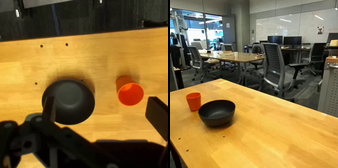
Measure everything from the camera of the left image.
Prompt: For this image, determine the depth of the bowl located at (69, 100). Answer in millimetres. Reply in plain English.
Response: The z-distance from the camera to the bowl located at (69, 100) is 619 millimetres.

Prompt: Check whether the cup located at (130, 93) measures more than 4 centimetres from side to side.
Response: Yes

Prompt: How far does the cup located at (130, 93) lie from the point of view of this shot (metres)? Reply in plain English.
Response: The depth of the cup located at (130, 93) is 0.569 metres.

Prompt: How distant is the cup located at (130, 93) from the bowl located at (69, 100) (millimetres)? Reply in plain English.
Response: As the crow flies, the bowl located at (69, 100) to the cup located at (130, 93) is 211 millimetres.

